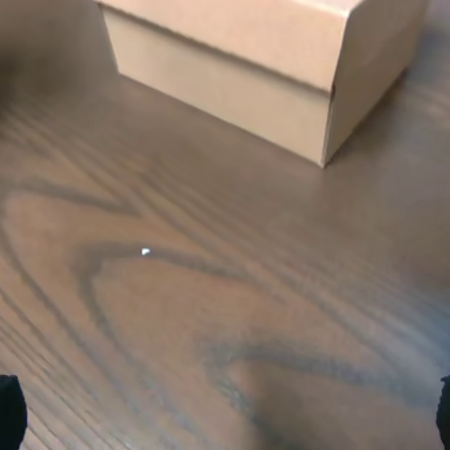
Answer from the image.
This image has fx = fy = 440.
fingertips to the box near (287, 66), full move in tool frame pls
Right by 0.033 metres, up by 0.059 metres and forward by 0.194 metres.
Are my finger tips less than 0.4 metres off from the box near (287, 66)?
Yes.
